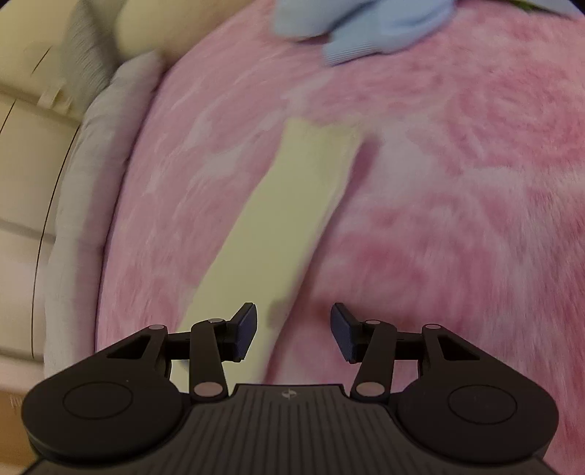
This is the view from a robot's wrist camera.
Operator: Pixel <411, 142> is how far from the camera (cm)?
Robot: Looks like 14 cm.
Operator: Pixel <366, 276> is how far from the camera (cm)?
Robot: Looks like 14 cm.
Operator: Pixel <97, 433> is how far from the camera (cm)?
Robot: Looks like 3 cm.
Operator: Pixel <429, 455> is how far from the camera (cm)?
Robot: Looks like 4 cm.
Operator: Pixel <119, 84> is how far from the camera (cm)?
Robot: Looks like 55 cm.
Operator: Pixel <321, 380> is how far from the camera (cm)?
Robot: Looks like 14 cm.
